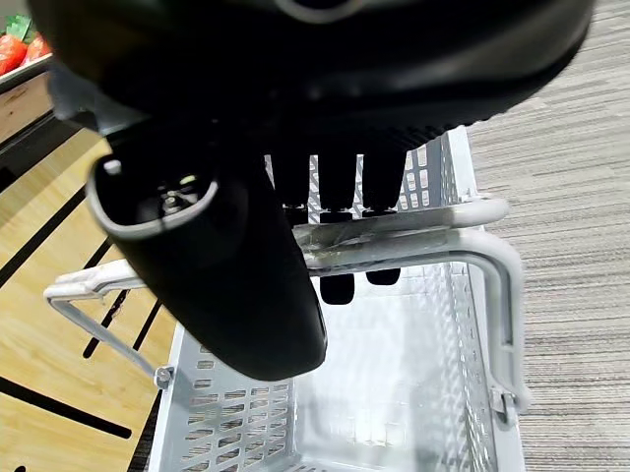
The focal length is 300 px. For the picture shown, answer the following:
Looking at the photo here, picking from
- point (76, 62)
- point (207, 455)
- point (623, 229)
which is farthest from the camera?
point (623, 229)

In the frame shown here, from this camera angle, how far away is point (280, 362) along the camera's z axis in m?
0.102

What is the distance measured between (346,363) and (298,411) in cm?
8.6

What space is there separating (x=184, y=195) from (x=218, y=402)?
0.284 meters

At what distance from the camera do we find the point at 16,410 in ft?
1.353

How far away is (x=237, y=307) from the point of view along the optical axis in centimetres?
7.4

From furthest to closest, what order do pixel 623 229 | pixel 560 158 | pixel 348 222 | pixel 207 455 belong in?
pixel 560 158 → pixel 623 229 → pixel 207 455 → pixel 348 222

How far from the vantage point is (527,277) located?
2.192 feet

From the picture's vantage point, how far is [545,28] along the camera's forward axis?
0.048 metres

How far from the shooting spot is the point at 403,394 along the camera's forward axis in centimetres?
37.1

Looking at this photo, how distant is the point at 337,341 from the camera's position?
422 mm

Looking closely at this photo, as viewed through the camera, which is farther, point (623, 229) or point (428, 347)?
point (623, 229)

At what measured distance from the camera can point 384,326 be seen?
0.414 meters

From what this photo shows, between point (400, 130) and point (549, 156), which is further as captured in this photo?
point (549, 156)

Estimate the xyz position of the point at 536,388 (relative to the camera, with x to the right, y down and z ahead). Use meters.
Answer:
(0.396, 0.256, 0.528)

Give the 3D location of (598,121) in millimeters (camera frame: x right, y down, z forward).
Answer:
(920, -402, 951)

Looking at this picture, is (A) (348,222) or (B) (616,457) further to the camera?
(B) (616,457)

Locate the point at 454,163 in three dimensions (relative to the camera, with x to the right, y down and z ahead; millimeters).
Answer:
(90, -53, 192)

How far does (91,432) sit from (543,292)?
0.912 m

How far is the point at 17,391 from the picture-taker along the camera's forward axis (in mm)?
418

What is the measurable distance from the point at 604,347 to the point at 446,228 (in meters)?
0.686

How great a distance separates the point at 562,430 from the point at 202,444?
563 mm

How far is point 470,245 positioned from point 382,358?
1.154ft
